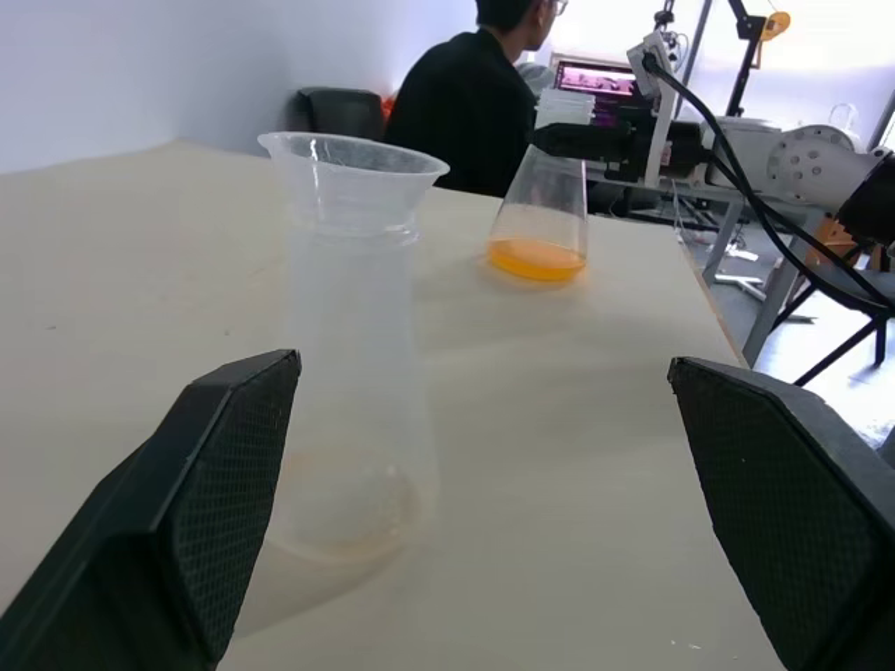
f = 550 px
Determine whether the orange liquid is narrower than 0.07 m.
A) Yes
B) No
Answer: A) Yes
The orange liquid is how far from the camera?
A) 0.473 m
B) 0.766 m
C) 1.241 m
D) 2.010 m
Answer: A) 0.473 m
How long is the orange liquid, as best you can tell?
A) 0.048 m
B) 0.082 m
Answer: B) 0.082 m
